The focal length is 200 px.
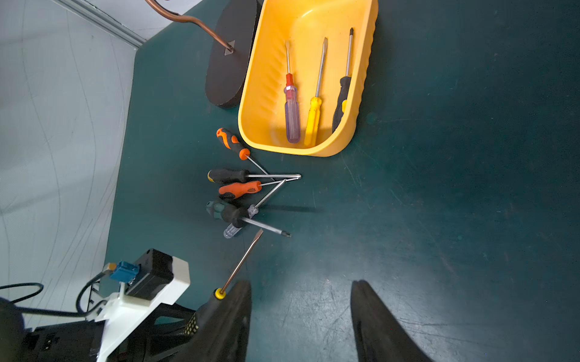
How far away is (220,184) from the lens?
38.9cm

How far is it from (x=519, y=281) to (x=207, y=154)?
465 mm

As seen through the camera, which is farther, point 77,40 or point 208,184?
point 77,40

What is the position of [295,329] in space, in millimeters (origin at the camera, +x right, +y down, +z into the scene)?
(7, 184, 274)

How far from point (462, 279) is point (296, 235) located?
186 mm

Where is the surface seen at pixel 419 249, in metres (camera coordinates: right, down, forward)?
(0.139, 0.069, 0.219)

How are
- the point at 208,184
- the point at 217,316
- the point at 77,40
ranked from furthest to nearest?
the point at 77,40 > the point at 208,184 > the point at 217,316

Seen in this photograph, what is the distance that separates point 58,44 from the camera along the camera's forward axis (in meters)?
0.541

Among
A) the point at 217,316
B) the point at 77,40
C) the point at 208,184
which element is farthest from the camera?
the point at 77,40

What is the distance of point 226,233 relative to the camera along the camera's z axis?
35.1 centimetres

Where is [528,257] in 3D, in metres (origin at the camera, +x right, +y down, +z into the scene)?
(0.212, 0.064, 0.179)

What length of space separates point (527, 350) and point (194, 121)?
1.877ft

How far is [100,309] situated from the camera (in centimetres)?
21.1

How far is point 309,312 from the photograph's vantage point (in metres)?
0.267

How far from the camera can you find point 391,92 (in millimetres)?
259

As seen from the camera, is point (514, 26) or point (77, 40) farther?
point (77, 40)

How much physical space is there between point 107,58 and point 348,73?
2.469ft

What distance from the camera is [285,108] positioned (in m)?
0.313

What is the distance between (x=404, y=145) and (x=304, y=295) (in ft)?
0.720

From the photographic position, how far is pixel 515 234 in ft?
0.608

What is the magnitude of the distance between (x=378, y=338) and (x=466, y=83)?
0.270 m

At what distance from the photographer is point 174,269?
21.4 centimetres

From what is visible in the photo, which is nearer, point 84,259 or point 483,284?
point 483,284
